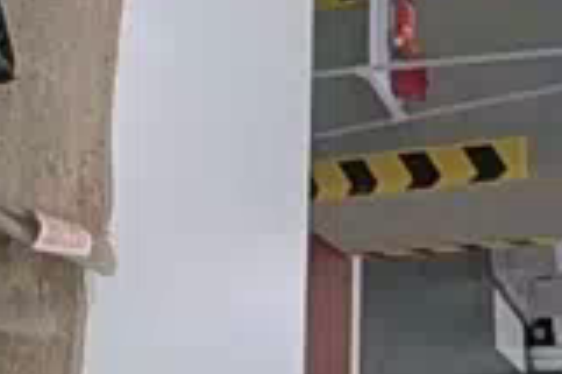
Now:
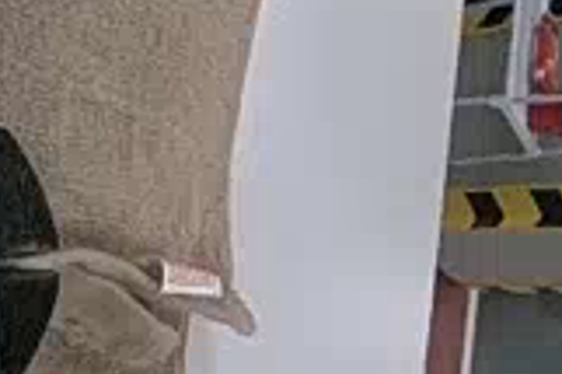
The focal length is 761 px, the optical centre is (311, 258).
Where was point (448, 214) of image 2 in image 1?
[320, 181]
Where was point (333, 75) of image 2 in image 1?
[197, 34]
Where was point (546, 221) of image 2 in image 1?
[416, 183]
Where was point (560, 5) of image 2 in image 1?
out of view
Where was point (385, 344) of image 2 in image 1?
[268, 282]
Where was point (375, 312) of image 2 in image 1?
[256, 253]
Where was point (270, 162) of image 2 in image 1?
[146, 114]
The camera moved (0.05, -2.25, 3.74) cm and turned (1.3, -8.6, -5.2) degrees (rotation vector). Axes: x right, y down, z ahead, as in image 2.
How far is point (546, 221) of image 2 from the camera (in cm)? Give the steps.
Same point in image 1: (416, 183)
Lens distortion: small
Without the rotation = (416, 183) rotated by (-1.3, 8.6, 5.2) degrees = (541, 214)
Parallax in y = 214 - 221 = -7 px, too small to triangulate
Depth by eye: about 213.2 cm
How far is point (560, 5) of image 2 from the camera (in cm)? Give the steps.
Same point in image 1: out of view, so can't triangulate
Depth by eye: about 227.8 cm
